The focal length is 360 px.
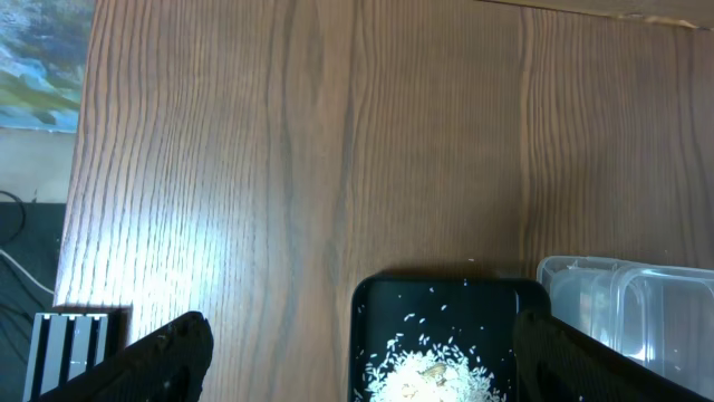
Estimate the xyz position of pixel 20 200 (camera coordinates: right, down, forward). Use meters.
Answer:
(-1.026, -0.005, 1.085)

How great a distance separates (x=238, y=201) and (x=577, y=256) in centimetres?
36.3

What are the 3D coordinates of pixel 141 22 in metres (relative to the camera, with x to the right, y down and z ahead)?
(-0.221, -0.181, 0.363)

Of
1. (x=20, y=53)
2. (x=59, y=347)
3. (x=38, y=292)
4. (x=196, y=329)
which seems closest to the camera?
(x=196, y=329)

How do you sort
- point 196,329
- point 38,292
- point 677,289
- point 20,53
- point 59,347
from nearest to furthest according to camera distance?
1. point 196,329
2. point 59,347
3. point 677,289
4. point 20,53
5. point 38,292

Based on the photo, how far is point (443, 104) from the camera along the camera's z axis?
1.283ft

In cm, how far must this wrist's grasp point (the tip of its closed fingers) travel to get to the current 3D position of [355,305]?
27.0

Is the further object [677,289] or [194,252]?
[677,289]

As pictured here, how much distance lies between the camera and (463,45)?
0.401 metres

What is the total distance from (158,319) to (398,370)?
0.233 metres

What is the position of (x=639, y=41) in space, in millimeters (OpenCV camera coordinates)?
(335, -192, 429)

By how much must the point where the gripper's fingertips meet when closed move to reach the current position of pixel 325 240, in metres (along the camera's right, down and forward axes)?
(-0.033, 0.005, 0.266)

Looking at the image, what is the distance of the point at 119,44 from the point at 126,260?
0.215 metres

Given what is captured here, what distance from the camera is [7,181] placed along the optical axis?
1.085 meters

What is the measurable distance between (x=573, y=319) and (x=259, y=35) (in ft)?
1.390

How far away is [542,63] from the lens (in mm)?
411

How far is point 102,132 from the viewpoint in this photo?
0.347 metres

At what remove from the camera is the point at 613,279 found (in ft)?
0.975

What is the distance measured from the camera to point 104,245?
0.337 m

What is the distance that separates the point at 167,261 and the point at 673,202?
1.809 ft

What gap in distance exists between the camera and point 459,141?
0.389 metres

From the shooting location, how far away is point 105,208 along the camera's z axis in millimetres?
341

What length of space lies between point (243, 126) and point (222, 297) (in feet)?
0.553

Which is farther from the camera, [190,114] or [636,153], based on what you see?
[636,153]

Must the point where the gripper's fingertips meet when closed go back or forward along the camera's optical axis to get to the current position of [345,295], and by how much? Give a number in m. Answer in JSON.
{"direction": "forward", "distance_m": 0.263}

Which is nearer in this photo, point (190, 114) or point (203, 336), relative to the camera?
point (203, 336)

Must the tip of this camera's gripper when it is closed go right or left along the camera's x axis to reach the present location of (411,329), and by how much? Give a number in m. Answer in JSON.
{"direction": "right", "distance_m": 0.052}
